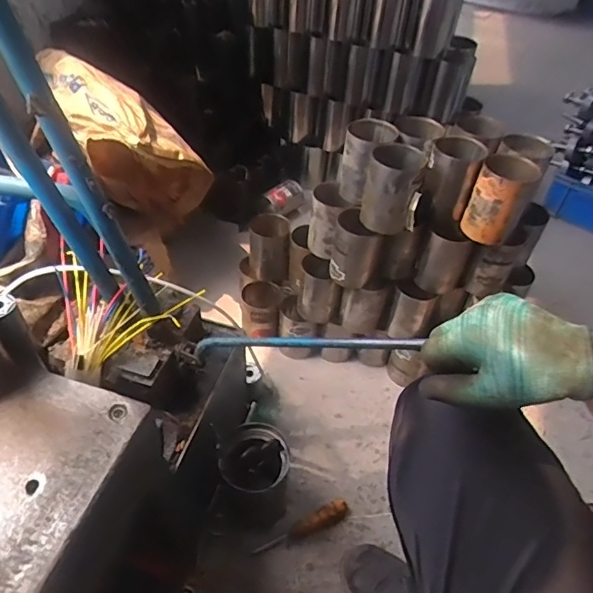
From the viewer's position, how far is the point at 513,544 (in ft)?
1.51

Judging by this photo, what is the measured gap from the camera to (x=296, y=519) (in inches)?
35.23

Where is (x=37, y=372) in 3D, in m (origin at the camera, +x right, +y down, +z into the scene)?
(-0.301, 0.089, 0.572)

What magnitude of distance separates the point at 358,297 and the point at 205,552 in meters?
0.54

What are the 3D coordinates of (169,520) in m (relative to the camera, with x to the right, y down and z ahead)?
(-0.214, 0.378, 0.831)

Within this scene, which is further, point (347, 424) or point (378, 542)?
point (347, 424)

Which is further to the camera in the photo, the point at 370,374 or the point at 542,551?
the point at 370,374

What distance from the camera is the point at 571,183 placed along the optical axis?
4.964 ft

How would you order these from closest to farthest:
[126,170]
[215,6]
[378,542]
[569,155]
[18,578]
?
[18,578], [378,542], [126,170], [215,6], [569,155]

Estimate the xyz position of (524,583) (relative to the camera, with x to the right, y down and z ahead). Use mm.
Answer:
(210, 264, 452)

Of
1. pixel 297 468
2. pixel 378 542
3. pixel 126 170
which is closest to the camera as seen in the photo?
pixel 378 542

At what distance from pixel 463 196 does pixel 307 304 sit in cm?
37.9

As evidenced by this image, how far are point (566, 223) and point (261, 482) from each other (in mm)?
1243

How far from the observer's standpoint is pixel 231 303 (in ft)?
4.21

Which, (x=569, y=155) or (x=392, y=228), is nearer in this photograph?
(x=392, y=228)

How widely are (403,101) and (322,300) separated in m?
0.70

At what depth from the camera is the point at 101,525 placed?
76.7cm

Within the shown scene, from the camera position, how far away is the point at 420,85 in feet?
4.50

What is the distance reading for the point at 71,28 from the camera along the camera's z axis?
1.32m

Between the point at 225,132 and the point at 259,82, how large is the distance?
0.634 ft

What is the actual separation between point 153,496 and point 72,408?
0.36 meters

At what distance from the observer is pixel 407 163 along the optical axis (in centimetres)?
85.4

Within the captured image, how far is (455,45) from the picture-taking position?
131.7 centimetres
